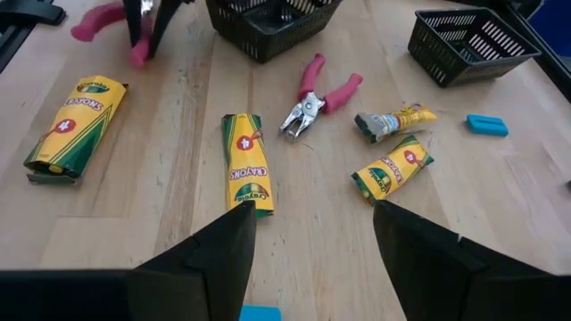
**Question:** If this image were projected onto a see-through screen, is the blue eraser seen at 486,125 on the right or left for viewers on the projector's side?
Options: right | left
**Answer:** right

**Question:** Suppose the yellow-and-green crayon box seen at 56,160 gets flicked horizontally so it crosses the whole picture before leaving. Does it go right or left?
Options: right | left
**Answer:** right

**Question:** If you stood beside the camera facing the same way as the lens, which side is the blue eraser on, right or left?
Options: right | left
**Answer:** right

